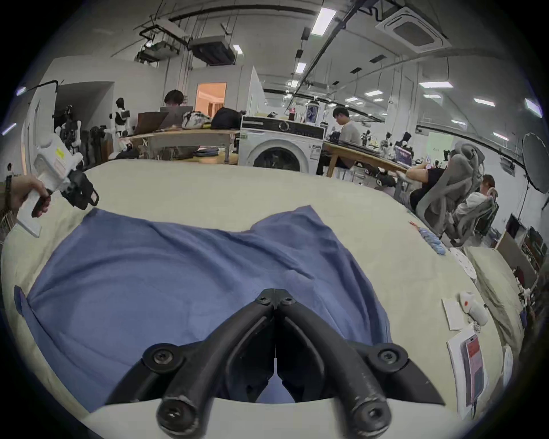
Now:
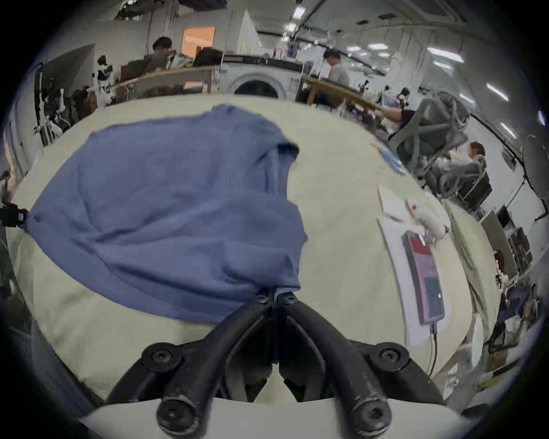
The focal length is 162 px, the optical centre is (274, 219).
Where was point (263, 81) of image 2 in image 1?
[285, 148]
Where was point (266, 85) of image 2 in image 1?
[288, 152]
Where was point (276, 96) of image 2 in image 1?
[298, 164]
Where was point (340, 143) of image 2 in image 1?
[394, 240]
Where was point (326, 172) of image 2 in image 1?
[405, 303]
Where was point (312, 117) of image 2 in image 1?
[351, 200]
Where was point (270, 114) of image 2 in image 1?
[313, 204]
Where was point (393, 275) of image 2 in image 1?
out of view
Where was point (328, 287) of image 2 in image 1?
out of view
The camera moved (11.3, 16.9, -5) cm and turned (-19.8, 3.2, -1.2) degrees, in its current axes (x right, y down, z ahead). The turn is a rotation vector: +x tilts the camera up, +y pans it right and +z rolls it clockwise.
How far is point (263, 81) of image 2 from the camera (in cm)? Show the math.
Match in image 1: (285, 148)
Lens distortion: too large to triangulate
Estimated depth ≈ 89.8 cm
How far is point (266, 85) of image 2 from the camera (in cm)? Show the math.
Match in image 1: (288, 152)
Lens distortion: too large to triangulate
Estimated depth ≈ 93.1 cm
